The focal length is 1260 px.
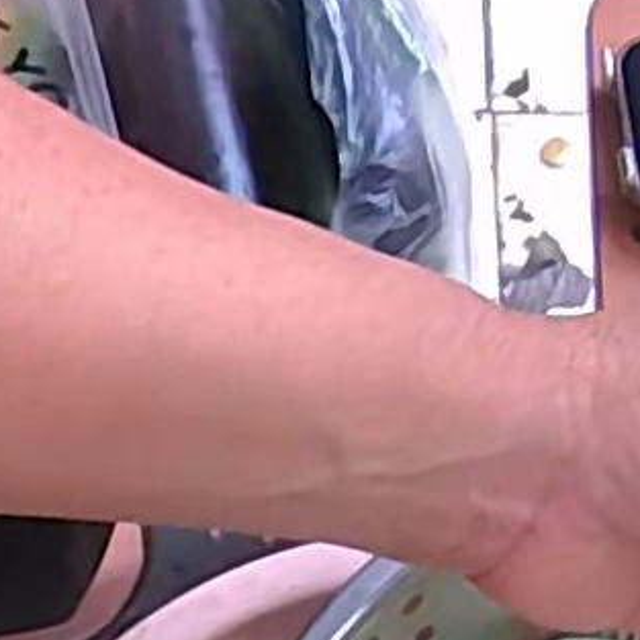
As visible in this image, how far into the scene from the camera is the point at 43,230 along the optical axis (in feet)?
0.763

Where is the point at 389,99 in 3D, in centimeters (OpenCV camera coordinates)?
(3.4, -10.5, 62.4)

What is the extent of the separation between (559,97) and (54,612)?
1.617 ft

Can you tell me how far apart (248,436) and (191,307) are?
0.027m

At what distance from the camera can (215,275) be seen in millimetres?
243

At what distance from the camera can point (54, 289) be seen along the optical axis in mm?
232

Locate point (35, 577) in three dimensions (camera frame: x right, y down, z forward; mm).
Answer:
(-112, 102, 497)

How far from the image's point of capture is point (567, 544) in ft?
0.842

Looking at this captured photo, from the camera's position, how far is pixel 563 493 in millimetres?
250

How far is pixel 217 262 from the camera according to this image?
24.5cm

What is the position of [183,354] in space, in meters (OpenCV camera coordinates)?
(-0.025, 0.007, 0.238)

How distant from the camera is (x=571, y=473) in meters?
0.249

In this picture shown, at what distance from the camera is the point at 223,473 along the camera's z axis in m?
0.250

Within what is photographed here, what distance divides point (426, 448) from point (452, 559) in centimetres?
2.9

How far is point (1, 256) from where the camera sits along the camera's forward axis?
22.9 cm
